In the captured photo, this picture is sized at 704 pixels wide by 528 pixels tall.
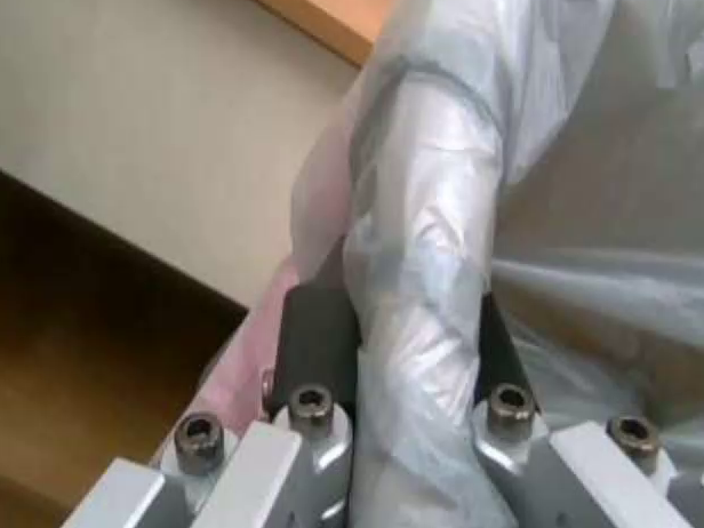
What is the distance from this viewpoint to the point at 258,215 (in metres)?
0.351

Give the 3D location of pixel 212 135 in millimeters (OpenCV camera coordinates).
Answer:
(-84, -58, 332)

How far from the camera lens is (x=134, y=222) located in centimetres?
35.6

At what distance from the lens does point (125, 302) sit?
653 millimetres

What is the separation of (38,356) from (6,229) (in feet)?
0.339

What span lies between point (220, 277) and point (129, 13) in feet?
0.439

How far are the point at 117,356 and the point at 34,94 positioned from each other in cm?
31.9

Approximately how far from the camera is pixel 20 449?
48.0cm

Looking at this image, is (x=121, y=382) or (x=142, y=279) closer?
(x=121, y=382)

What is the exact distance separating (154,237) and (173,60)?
9.1cm

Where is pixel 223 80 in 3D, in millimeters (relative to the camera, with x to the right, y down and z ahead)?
(-74, -79, 319)

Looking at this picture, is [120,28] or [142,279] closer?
[120,28]

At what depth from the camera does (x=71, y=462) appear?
499mm

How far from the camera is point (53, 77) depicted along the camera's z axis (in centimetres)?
32.1

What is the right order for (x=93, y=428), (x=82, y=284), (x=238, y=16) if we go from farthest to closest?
1. (x=82, y=284)
2. (x=93, y=428)
3. (x=238, y=16)

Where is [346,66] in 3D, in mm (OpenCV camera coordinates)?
(-3, -83, 314)

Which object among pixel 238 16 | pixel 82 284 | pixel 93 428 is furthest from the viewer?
pixel 82 284

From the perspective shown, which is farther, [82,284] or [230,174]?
[82,284]

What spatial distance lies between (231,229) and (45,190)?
0.122 metres

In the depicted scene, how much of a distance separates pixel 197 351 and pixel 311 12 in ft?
1.434

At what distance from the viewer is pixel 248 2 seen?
30.2 cm

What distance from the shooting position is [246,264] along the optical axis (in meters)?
0.366

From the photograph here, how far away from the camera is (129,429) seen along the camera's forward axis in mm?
551
